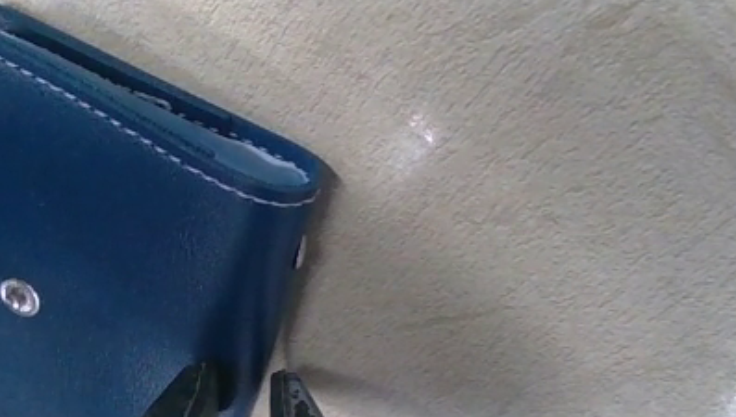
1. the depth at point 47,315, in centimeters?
~15.2 cm
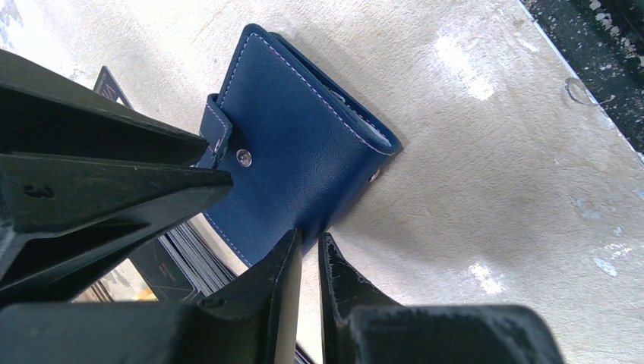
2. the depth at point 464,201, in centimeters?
~12.2 cm
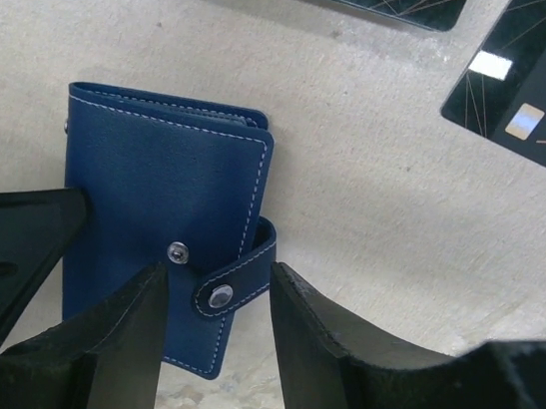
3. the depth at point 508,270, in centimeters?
~18.4 cm
